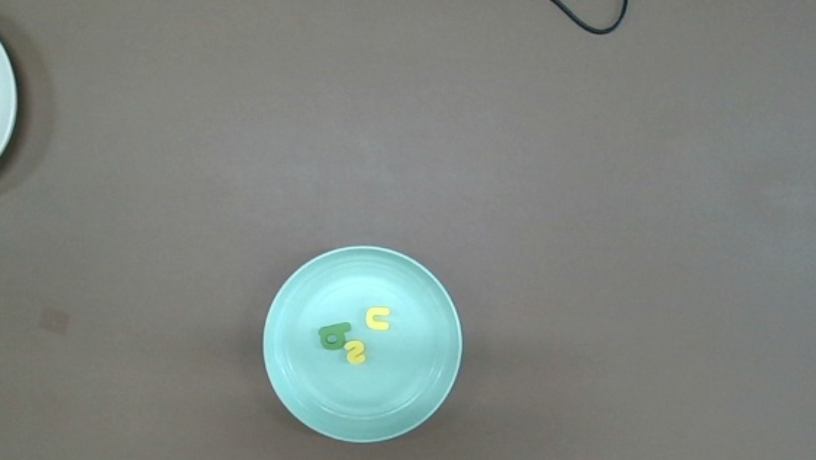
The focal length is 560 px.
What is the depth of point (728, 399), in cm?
58.4
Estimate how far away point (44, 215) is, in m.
0.58
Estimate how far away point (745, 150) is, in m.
0.56
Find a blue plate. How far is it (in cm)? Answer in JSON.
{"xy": [363, 331], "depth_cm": 57.9}
